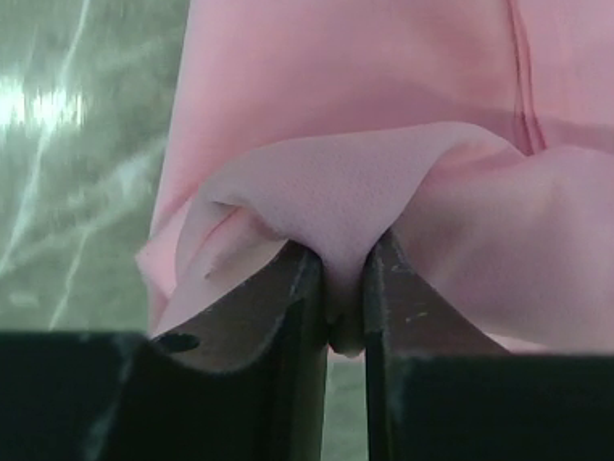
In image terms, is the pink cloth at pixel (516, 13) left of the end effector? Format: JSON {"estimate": false}
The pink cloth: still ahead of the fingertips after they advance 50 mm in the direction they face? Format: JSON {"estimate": true}
